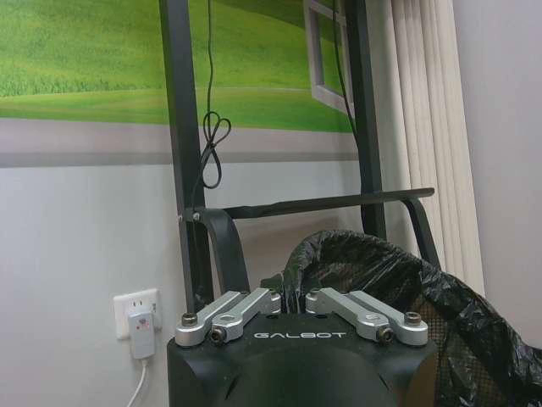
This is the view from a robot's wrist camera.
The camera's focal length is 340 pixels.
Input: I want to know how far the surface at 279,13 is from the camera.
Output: Close to 89.1 centimeters.
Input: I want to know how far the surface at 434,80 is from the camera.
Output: Close to 102.4 centimeters.
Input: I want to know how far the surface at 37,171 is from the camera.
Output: Close to 58.9 centimeters.
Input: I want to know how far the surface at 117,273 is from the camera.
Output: Close to 65.3 centimeters.
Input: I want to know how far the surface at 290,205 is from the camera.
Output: Close to 50.2 centimeters.
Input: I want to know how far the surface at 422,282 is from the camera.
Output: Close to 29.9 centimeters.
